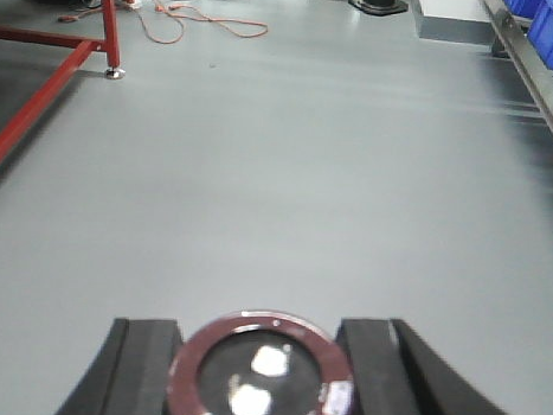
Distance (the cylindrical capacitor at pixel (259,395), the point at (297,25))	309 centimetres
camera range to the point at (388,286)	160 centimetres
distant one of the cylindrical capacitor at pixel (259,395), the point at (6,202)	the point at (6,202)
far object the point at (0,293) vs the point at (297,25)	the point at (297,25)
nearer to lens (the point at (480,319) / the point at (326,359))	the point at (326,359)
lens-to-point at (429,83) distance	259 centimetres
